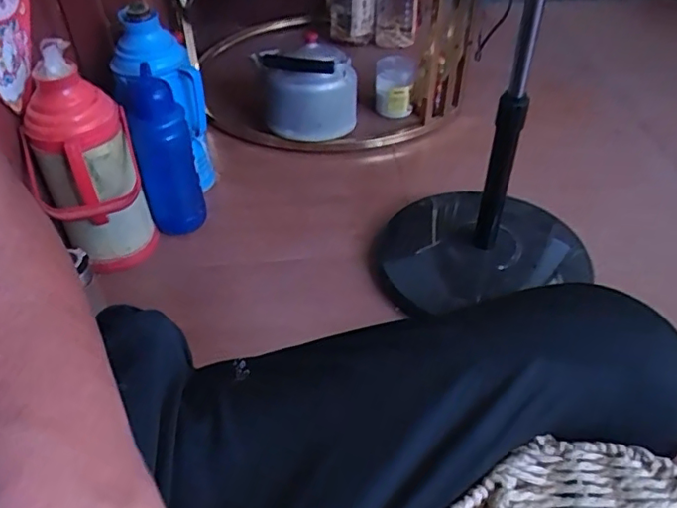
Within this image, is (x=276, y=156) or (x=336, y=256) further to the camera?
(x=276, y=156)

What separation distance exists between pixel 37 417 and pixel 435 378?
0.20 m

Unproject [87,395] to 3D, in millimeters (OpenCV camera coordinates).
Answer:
(-106, 60, 242)

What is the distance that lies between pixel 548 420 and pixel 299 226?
0.90 m

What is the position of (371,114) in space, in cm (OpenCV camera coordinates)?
(8.3, -35.8, 150.6)

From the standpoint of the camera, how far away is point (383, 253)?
3.819 ft

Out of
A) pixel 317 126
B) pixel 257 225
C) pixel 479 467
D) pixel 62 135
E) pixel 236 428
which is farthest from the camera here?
pixel 317 126

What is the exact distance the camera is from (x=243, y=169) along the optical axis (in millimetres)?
1321

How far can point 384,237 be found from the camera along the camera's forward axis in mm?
1170

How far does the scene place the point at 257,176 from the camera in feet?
4.27

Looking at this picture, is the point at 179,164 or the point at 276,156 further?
the point at 276,156

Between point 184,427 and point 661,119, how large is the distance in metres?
1.31

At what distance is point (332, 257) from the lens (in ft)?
3.61

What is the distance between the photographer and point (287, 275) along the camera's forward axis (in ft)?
3.65

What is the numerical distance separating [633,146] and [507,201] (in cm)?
38.8

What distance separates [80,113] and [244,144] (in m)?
0.52

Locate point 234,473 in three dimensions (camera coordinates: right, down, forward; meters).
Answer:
(-0.057, 0.120, 0.316)

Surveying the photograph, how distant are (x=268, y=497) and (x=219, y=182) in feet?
3.42

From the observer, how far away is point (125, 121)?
963mm

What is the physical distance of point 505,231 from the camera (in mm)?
1071

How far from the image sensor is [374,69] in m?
1.40

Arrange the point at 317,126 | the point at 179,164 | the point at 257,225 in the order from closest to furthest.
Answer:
the point at 179,164
the point at 257,225
the point at 317,126

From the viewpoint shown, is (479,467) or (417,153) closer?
(479,467)
